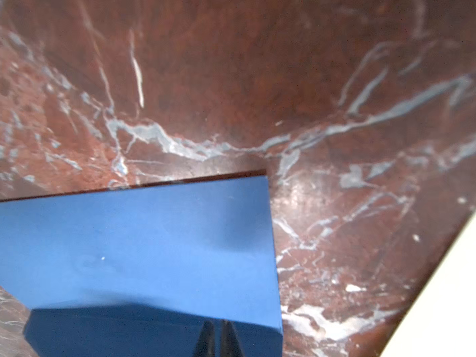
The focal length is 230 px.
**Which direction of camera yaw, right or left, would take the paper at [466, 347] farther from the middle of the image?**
Left

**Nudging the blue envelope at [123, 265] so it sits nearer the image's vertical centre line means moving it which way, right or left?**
Right

